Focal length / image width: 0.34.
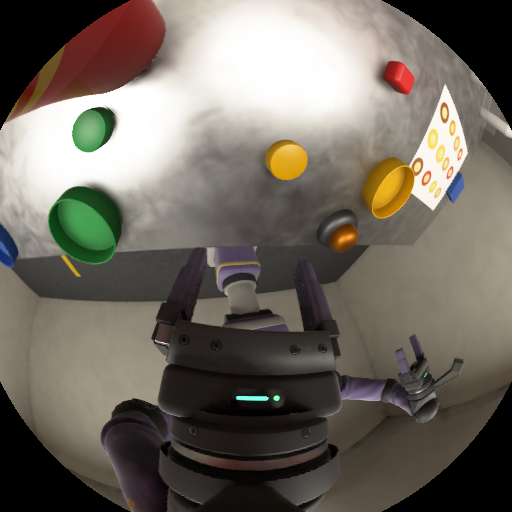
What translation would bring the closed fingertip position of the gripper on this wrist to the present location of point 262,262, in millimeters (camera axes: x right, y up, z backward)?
(78, -70, -1849)

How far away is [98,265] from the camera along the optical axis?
130.1cm

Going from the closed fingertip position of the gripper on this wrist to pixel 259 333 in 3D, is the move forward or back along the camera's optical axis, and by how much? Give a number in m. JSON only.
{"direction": "back", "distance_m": 0.064}

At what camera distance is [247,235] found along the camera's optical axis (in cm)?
33.5

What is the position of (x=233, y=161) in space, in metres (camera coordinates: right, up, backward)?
(-0.031, 0.130, -0.211)

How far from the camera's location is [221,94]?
134mm

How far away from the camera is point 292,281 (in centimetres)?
259.3

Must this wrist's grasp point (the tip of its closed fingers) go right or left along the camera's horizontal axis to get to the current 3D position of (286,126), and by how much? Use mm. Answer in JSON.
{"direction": "right", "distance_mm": 44}

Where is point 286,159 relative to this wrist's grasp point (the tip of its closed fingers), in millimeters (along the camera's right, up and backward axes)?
(44, 134, -72)

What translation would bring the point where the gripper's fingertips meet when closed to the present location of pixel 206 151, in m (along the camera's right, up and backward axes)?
(-0.062, 0.141, -0.059)

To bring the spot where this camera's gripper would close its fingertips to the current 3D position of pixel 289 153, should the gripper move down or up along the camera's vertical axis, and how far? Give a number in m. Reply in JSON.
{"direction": "up", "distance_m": 0.140}

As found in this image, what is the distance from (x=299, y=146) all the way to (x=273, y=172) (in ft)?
0.17

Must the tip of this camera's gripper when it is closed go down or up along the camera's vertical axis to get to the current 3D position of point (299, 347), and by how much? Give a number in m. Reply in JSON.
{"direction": "down", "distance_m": 0.033}

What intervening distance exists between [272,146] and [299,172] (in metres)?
0.06

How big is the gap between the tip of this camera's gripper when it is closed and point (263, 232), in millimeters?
216

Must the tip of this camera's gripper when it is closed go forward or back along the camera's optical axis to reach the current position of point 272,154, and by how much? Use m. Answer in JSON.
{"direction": "forward", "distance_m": 0.067}

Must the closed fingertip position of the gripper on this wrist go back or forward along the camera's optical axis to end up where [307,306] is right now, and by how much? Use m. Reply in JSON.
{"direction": "back", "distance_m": 0.031}

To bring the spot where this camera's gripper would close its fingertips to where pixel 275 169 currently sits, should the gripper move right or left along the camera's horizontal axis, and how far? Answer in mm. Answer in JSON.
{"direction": "right", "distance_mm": 29}

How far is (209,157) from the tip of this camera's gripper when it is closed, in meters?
0.16
